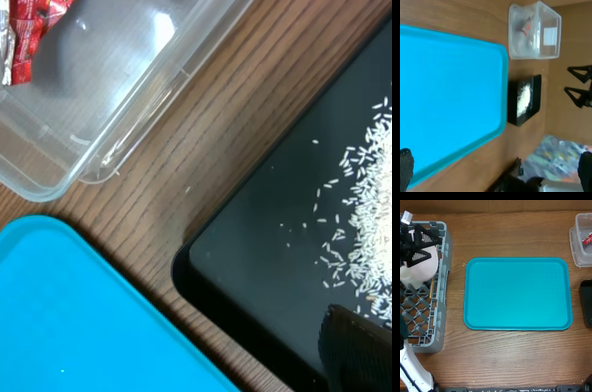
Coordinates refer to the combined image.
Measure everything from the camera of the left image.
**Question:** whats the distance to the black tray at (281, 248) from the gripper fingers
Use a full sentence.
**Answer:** The distance separating the black tray at (281, 248) from the fingertips is 212 mm.

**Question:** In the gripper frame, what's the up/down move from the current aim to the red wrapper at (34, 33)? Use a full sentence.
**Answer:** The vertical component of the red wrapper at (34, 33)'s offset from the gripper axis, in the wrist image, is 67 mm up.

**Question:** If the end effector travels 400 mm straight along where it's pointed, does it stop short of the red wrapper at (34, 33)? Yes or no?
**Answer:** no

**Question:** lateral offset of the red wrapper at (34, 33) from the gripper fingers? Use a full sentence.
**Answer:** The side-to-side move that centers the gripper on the red wrapper at (34, 33) is 82 mm left.

